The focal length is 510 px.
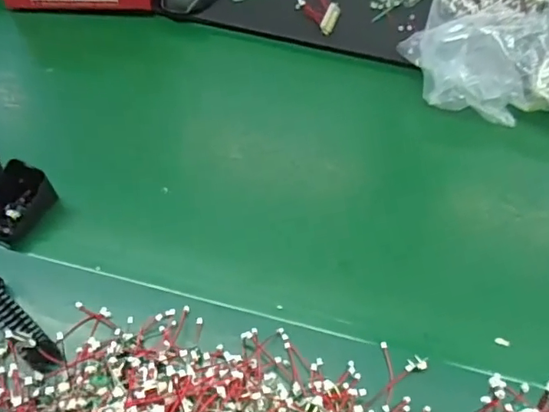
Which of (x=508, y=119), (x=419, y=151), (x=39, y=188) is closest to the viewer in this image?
(x=39, y=188)

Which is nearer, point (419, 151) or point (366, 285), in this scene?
point (419, 151)

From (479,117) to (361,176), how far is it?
182mm

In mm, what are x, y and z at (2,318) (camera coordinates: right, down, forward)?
(-209, 87, 399)

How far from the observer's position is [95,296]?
448mm

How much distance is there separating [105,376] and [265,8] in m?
0.552

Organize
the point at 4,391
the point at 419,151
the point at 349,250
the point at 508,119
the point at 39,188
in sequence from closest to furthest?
the point at 4,391 < the point at 39,188 < the point at 508,119 < the point at 419,151 < the point at 349,250

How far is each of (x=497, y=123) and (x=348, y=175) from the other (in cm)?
21.1

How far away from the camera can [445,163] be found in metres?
0.677

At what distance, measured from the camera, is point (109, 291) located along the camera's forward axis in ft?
1.494

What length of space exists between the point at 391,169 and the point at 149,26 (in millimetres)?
388

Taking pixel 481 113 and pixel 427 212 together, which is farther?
pixel 427 212

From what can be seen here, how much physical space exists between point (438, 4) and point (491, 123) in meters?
0.215

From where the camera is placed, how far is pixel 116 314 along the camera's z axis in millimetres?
427

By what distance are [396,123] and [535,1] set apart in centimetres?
25.8

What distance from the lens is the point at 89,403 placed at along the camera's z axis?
354 millimetres

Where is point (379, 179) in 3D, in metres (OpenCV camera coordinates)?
(0.149, -0.038, 0.727)

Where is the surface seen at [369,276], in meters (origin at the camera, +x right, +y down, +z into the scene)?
(0.144, 0.107, 0.770)

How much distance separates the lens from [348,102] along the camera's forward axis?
0.699 m

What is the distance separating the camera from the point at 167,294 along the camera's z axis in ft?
1.504

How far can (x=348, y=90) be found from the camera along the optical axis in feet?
2.273

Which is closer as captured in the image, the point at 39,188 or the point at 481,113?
the point at 39,188

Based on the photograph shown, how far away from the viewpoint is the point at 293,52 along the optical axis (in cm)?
70.3
